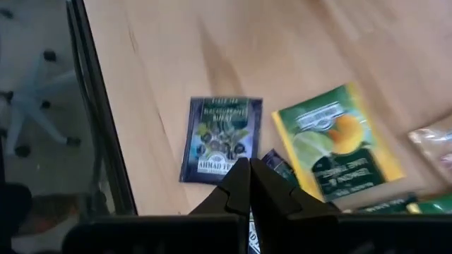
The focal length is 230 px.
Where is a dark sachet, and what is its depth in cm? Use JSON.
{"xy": [223, 131], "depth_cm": 19.1}
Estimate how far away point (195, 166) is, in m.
0.191
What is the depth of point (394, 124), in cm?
16.0
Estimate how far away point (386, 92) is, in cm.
16.6
